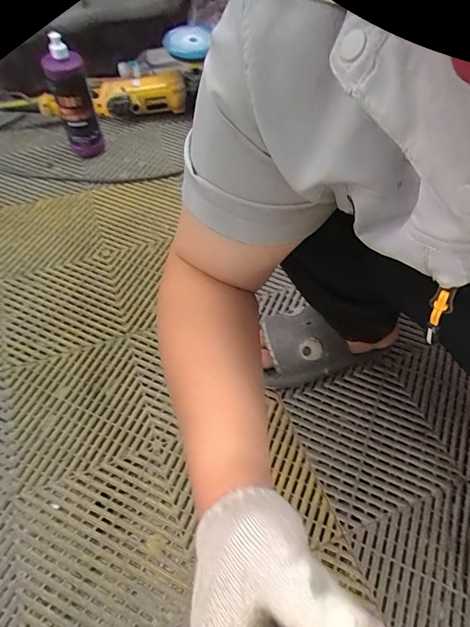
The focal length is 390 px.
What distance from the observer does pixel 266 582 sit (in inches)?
6.40

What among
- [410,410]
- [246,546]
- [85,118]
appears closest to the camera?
[246,546]

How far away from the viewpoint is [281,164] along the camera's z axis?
0.235 metres

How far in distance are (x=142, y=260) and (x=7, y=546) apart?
0.505 meters

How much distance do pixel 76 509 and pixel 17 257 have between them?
0.492 meters

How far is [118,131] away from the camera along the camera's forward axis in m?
0.948

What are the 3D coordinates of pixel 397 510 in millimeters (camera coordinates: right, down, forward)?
(224, 272, 541)

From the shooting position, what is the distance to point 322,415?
622mm

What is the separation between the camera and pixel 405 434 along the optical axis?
0.605 metres

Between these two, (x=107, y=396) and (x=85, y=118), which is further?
(x=85, y=118)

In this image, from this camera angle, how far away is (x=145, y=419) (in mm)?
611

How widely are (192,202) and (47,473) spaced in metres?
0.463

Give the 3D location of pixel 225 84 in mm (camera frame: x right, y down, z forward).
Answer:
(-6, -135, 232)

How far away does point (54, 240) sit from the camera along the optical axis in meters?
0.798

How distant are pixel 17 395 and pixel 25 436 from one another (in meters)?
0.069

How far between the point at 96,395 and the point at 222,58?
1.743 ft

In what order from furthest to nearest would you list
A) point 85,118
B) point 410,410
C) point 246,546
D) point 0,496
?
point 85,118 → point 410,410 → point 0,496 → point 246,546

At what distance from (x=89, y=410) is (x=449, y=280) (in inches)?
22.15

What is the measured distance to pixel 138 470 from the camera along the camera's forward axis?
568mm

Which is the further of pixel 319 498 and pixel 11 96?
pixel 11 96

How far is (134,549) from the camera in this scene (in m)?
0.512

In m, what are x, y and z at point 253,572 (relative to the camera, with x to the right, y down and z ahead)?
(0.008, 0.111, 0.168)

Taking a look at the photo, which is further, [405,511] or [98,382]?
[98,382]
